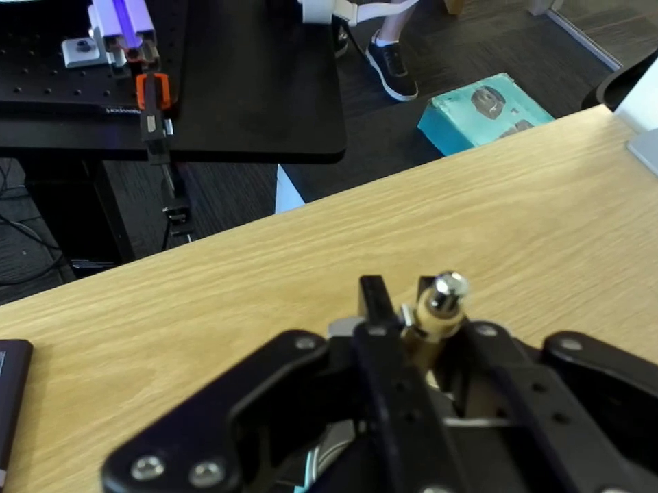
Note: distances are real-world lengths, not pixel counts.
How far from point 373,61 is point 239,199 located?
75.2 centimetres

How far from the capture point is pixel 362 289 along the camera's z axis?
0.160m

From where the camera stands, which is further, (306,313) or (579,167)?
(579,167)

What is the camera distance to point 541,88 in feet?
6.078

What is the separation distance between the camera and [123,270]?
380 mm

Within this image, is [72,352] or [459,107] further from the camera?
[459,107]

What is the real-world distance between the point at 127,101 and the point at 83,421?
0.920 ft

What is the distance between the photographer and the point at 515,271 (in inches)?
16.91

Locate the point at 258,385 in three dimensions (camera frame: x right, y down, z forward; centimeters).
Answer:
(-1.4, 2.9, 10.3)

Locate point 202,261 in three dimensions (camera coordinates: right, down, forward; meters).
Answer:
(-0.100, 0.012, 0.393)

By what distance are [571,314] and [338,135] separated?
0.256 meters

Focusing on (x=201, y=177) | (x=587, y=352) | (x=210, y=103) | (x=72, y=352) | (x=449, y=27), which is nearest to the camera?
(x=587, y=352)

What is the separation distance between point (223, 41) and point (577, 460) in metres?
0.540

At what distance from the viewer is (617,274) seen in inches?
17.41

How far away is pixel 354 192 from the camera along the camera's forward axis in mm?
453

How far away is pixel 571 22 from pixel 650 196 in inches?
76.14

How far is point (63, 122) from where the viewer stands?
0.443m

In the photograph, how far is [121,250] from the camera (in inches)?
28.27

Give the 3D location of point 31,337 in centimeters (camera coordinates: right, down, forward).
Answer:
(-20.6, 6.3, 34.2)

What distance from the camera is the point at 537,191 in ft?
1.575

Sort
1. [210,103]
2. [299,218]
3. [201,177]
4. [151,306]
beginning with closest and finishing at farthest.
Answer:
[151,306] < [299,218] < [210,103] < [201,177]

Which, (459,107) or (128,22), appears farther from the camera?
(459,107)

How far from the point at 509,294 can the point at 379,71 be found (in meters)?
1.491
